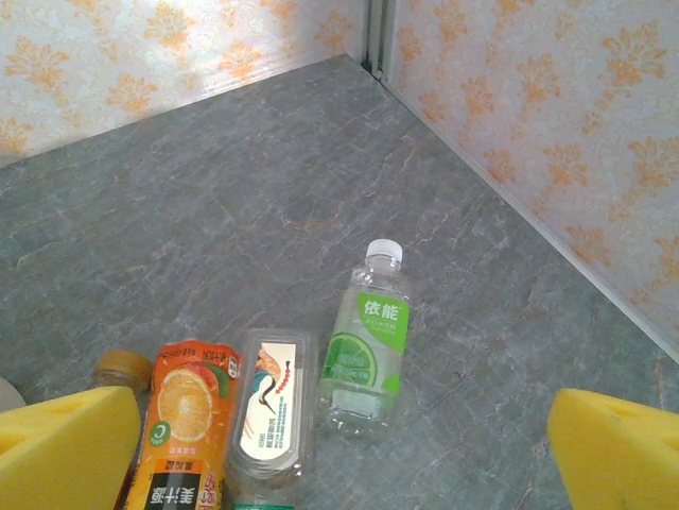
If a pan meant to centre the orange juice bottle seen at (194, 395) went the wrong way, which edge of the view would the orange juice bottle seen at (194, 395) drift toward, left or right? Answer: left
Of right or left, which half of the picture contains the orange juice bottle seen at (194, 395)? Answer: left
